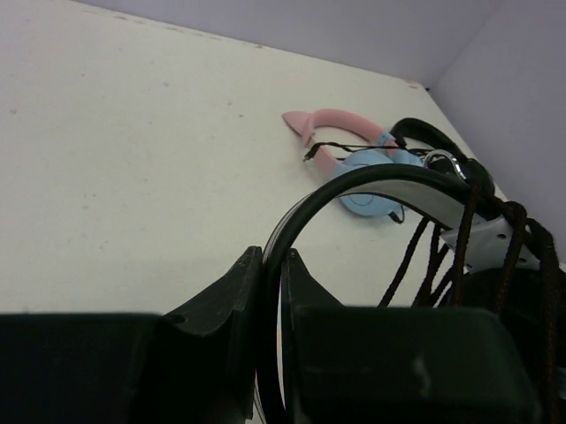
Determine whether pixel (92,224) is located at a distance greater than 10 cm from the camera.

Yes.

in the picture how much farther away pixel (196,200) is than pixel (233,409)

30 cm.

How long would a straight line from pixel (92,224) to pixel (409,227) be?

40 cm.

Based on this photo, what's the distance between pixel (196,200) and pixel (233,409)?

32 cm.

Depth-wise, pixel (409,227) or pixel (162,196): which comes first?

Pixel (162,196).

From this vantage point, how far off is pixel (529,161)?

67 cm.

